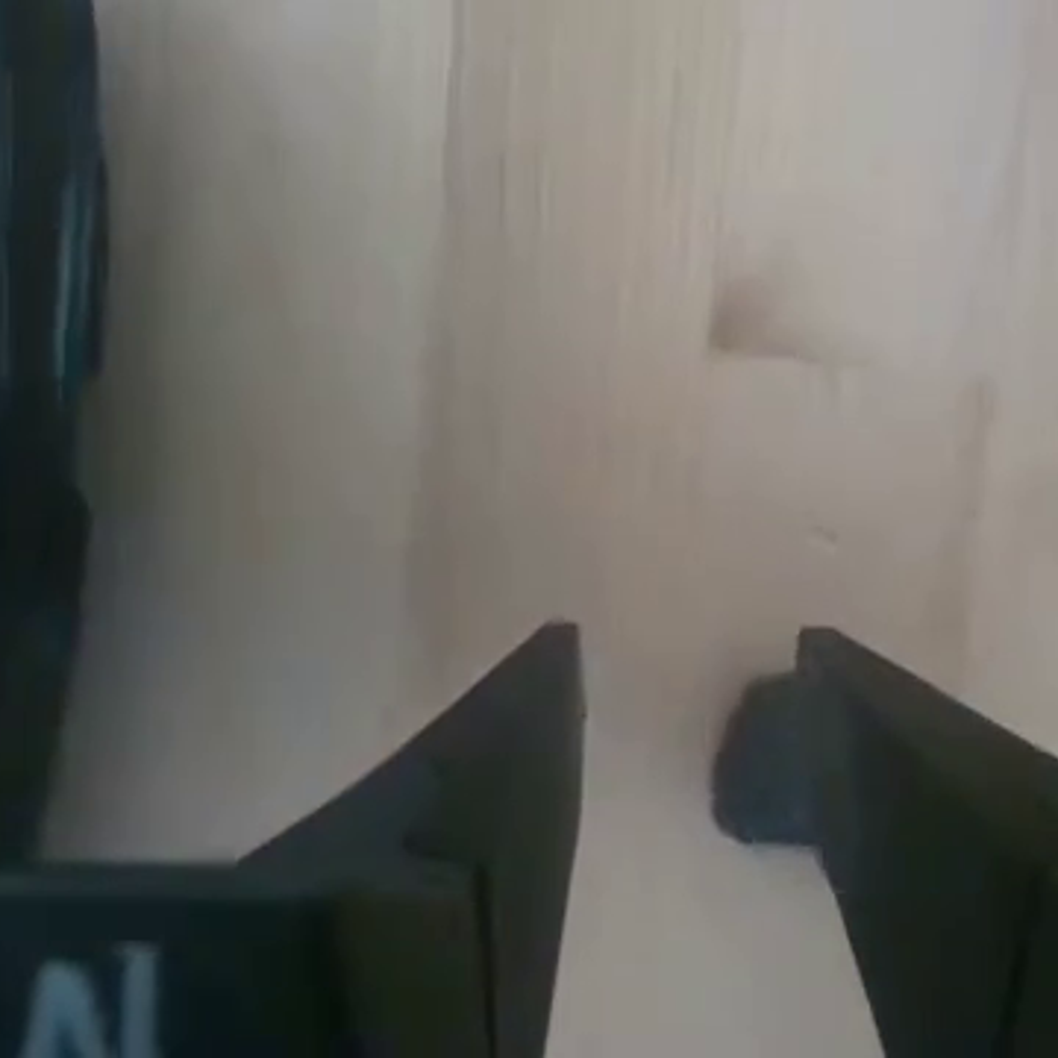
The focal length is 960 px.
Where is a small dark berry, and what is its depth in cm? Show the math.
Position in the image: (759, 771)
Endpoints: (756, 681), (766, 845)
Apparent size = √((766 − 756)² + (845 − 681)²) = 164 px
Actual size ≈ 2.6 cm
Distance from the camera = focal length × actual size / apparent size = 960 × 2.6 / 164 = 15.2 cm
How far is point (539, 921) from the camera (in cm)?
8.2
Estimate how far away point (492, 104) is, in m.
0.16
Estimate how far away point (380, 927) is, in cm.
4.6
